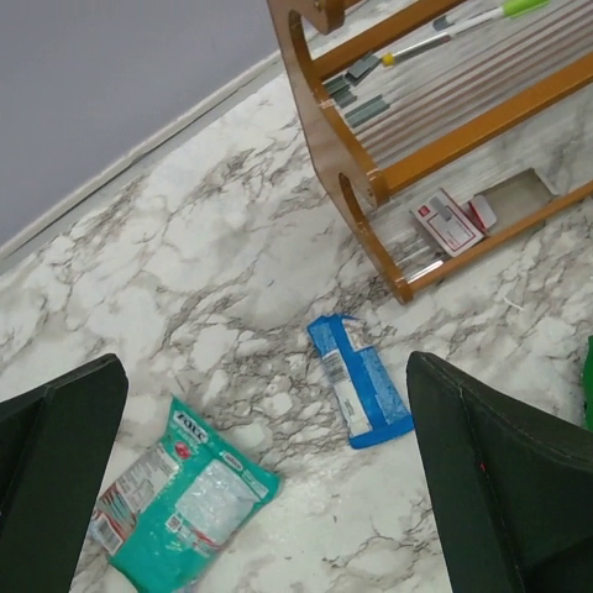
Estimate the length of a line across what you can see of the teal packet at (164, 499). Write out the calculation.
Real size ≈ 11.6 cm
Edges: (127, 470), (223, 545)
Size in the image = sqrt((223 - 127)^2 + (545 - 470)^2) = 122 px
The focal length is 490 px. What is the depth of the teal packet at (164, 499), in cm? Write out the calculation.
Depth = focal length * real size / size in the image = 490 * 11.6 / 122 = 46.6 cm
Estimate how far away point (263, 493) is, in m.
0.444
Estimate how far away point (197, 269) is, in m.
0.552
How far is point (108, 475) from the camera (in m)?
0.500
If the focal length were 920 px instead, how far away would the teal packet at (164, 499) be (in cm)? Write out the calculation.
Depth = focal length * real size / size in the image = 920 * 11.6 / 122 = 87.5 cm
